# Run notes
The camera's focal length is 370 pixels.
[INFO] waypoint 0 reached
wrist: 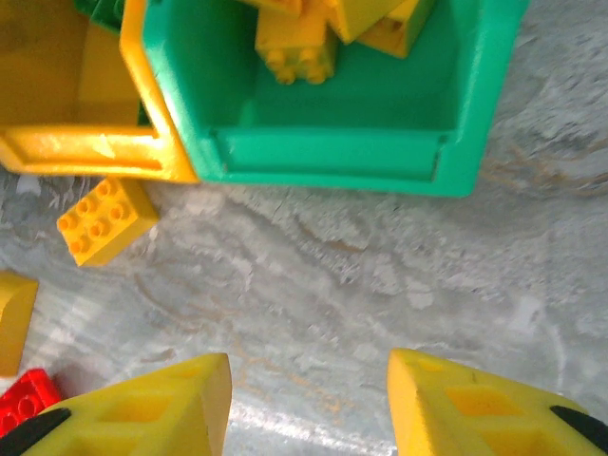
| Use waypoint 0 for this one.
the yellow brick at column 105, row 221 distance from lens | 203 millimeters |
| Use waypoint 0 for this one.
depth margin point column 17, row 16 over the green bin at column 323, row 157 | 43 millimeters |
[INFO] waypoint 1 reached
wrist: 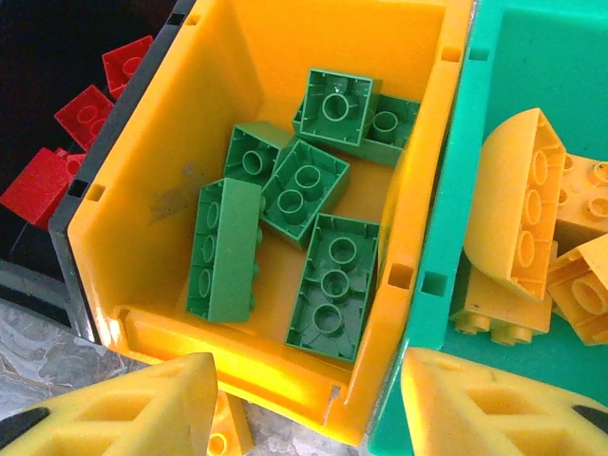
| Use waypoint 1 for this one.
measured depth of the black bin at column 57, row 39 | 225 millimeters |
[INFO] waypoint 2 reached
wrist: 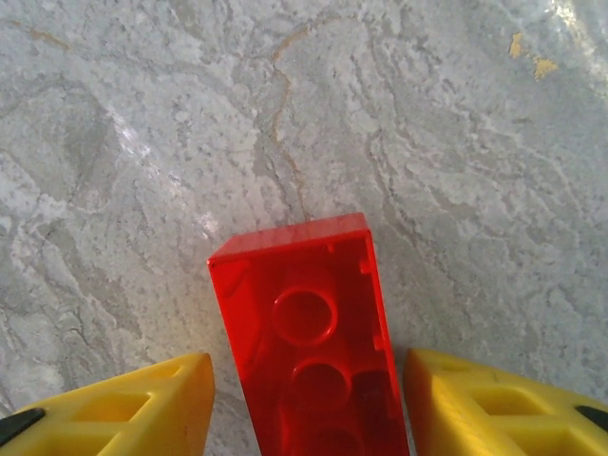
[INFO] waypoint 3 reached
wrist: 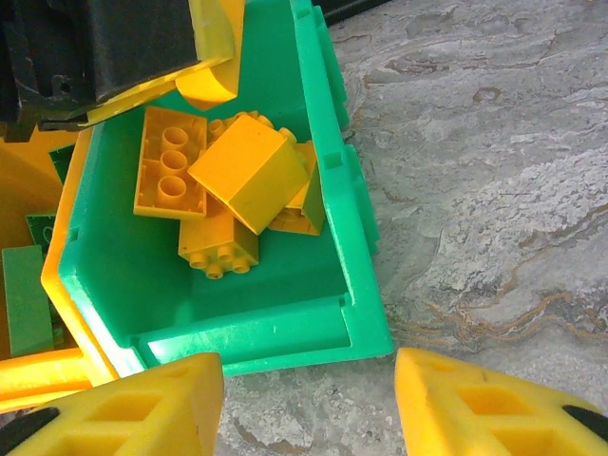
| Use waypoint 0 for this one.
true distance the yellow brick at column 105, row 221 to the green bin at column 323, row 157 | 131 millimeters |
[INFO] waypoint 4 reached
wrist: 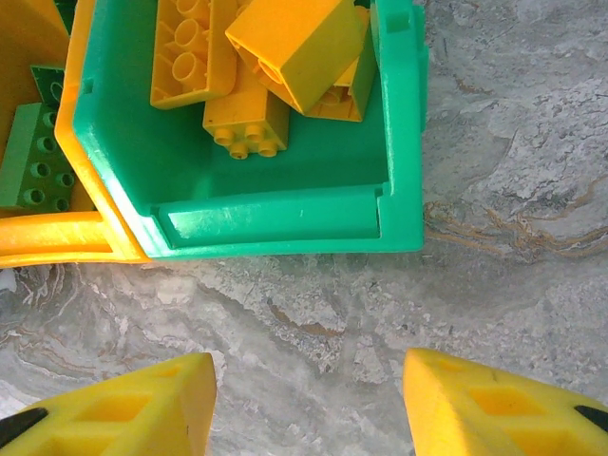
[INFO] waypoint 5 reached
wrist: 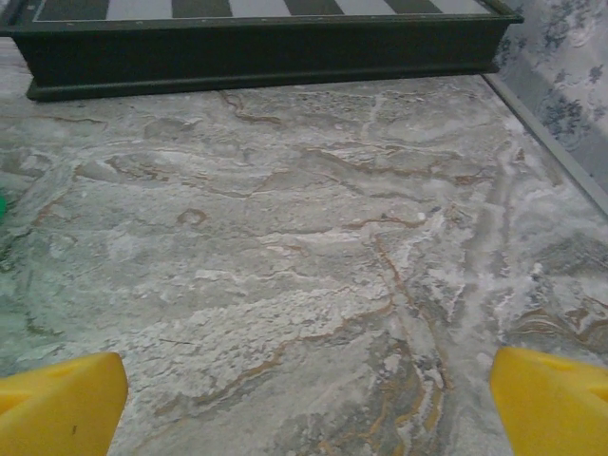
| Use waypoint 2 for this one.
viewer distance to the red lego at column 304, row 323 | 77 millimeters |
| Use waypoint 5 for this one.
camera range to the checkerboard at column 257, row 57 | 258 millimeters |
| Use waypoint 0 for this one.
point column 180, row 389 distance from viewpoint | 71 millimeters |
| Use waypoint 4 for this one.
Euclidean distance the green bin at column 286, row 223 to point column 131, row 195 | 64 millimeters |
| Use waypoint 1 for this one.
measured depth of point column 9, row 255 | 227 millimeters |
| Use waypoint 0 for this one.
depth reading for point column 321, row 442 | 184 millimeters |
